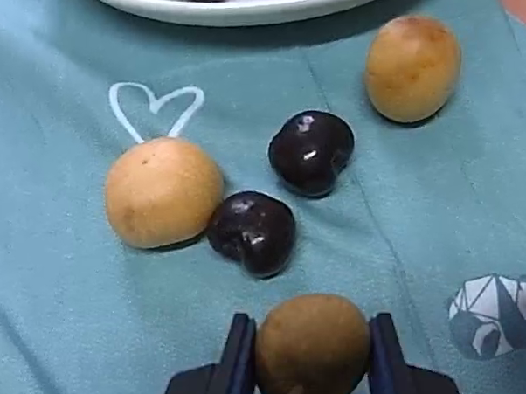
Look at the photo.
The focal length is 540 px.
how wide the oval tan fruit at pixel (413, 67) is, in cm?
3.8 centimetres
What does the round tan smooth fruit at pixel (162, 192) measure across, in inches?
1.8 inches
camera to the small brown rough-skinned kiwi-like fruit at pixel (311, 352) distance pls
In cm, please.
10.5 centimetres
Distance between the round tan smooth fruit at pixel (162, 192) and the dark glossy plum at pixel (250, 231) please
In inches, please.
1.3 inches
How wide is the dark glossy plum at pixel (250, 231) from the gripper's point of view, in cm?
3.1 centimetres
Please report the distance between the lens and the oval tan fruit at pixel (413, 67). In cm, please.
19.9 centimetres
